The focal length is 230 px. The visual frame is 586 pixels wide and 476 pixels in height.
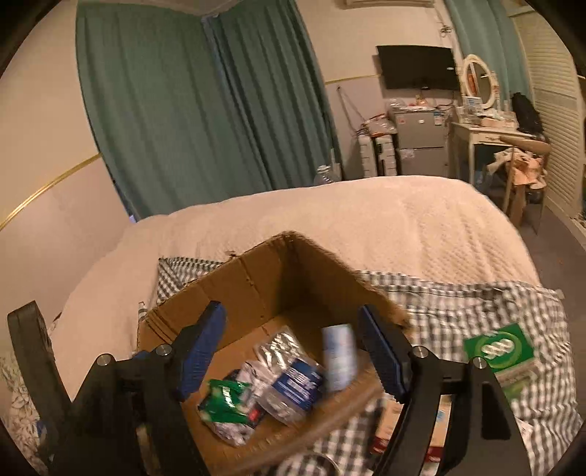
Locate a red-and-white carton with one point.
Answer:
(436, 432)

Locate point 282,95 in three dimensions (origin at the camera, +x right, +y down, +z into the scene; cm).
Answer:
(-9.9, -146.6, 186.3)

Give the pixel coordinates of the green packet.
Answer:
(502, 348)

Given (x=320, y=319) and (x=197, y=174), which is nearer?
(x=320, y=319)

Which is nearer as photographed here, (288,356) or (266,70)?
(288,356)

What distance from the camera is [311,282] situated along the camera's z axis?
351 millimetres

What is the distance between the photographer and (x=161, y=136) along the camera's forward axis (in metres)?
1.13

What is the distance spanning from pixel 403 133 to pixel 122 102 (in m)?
1.92

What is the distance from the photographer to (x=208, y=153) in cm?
160.6

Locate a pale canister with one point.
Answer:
(339, 359)

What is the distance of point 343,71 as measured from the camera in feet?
5.12

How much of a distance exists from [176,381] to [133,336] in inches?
16.54

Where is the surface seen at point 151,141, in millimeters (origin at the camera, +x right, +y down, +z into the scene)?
(-846, -624, 1062)

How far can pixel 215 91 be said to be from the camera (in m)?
1.65

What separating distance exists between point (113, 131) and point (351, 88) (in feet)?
6.21

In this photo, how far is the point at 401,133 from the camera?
1.45 metres

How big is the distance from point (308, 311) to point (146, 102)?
1491mm

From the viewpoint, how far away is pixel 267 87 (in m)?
1.83

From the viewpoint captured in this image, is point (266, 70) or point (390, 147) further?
point (266, 70)

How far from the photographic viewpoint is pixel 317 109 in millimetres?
1868
